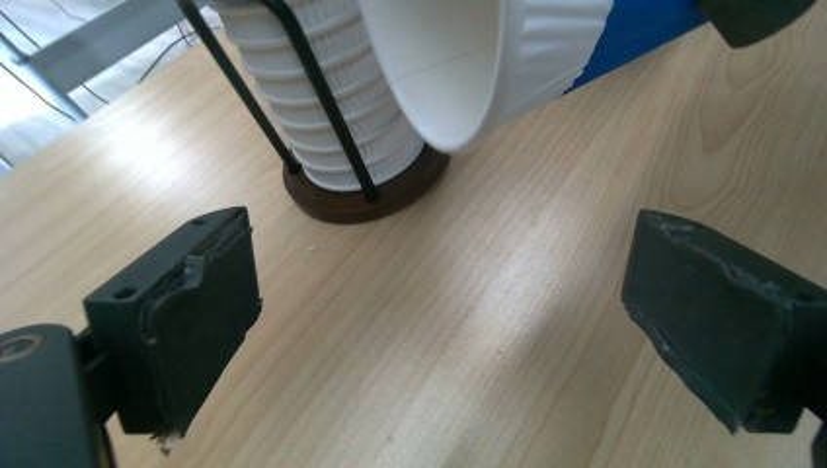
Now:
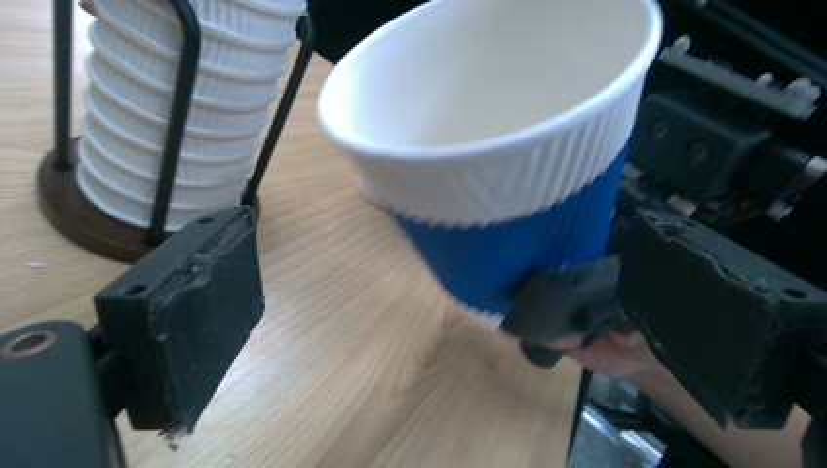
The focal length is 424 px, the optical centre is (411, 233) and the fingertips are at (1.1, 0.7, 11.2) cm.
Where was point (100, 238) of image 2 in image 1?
[338, 211]
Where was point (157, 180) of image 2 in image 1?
[342, 149]
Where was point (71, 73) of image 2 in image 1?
[258, 104]
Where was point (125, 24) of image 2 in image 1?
[248, 40]
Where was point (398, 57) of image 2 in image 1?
out of view
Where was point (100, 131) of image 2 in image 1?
[292, 133]
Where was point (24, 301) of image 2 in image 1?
[316, 276]
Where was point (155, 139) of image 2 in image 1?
[322, 117]
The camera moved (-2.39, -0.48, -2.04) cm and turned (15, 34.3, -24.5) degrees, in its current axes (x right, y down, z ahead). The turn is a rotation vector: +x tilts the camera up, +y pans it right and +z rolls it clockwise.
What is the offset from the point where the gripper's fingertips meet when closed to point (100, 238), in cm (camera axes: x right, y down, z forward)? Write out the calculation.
Same point in image 1: (338, 211)
Lens distortion: small
With the camera's turn undone = (338, 211) rotated by (-15, -34.3, 24.5) degrees = (3, 227)
Shift in x = 3 - 100 = -97 px
Pixels from centre = 3 - 411 = -408 px
Depth = (focal length × move right - pixels from centre × move ahead) / shift = (424 × (-2.39) - (-408) × (-2.04)) / (-97) = (-1013.36 - 832.32) / (-97) = -1845.68 / (-97) = 19.0 cm
Right of the camera ≈ -14.1 cm
Down from the camera ≈ 0.3 cm
Offset = (right, down, depth) - fingertips = (-14.1, 0.3, 19.0) - (1.1, 0.7, 11.2) = (-15.2, -0.4, 7.8) cm
Between the fingers? no
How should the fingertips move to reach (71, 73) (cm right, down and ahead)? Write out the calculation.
Same point in image 1: (258, 104)
Lens distortion: small
With the camera's turn undone = (258, 104) rotated by (-15, -34.3, 24.5) degrees = (-34, 48)
Shift in x = -34 - 71 = -105 px
Pixels from centre = -34 - 411 = -445 px
Depth = (focal length × move right - pixels from centre × move ahead) / shift = (424 × (-2.39) - (-445) × (-2.04)) / (-105) = (-1013.36 - 907.8) / (-105) = -1921.16 / (-105) = 18.3 cm
Right of the camera ≈ -14.9 cm
Down from the camera ≈ -7.0 cm
Offset = (right, down, depth) - fingertips = (-14.9, -7.0, 18.3) - (1.1, 0.7, 11.2) = (-16.0, -7.7, 7.1) cm
Between the fingers? no
